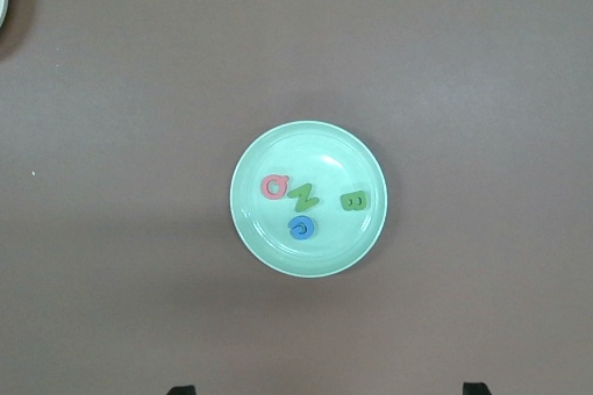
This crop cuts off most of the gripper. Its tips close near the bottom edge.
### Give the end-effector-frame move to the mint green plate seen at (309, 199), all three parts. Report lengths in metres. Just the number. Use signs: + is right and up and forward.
-0.050, 0.048, 0.431

